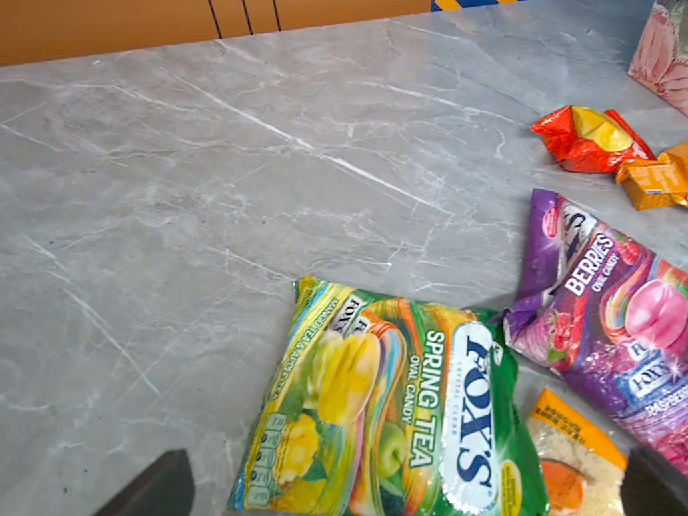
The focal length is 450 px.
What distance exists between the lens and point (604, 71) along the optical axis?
1.494 ft

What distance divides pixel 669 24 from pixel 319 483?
474 millimetres

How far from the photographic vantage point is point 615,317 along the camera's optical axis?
0.826ft

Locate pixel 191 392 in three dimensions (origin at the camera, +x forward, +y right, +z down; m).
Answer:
(0.305, -0.092, 0.076)

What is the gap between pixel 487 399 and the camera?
0.830 ft

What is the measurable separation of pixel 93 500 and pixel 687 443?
324mm

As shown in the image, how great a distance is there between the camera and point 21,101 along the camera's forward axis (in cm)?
50.8

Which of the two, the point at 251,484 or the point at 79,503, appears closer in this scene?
the point at 251,484

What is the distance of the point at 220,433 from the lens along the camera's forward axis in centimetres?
28.9

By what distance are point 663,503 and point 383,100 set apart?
1.407ft

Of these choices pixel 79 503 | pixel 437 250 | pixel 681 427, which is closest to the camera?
pixel 681 427

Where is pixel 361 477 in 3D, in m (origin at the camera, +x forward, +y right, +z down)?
(0.239, 0.011, 0.103)

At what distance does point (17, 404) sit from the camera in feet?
1.040

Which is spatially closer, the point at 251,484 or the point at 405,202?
the point at 251,484

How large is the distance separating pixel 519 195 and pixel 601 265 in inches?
4.41

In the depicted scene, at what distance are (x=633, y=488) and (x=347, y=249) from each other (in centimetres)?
27.5

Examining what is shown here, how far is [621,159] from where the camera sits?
0.350m

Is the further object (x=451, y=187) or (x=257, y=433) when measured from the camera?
(x=451, y=187)

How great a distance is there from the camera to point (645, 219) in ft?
1.104

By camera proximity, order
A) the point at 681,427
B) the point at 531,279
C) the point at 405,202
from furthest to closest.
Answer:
the point at 405,202 > the point at 531,279 > the point at 681,427

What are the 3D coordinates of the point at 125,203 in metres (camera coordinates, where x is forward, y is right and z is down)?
(0.407, -0.179, -0.046)

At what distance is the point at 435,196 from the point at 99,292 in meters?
0.262

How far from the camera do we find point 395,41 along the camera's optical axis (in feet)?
1.717
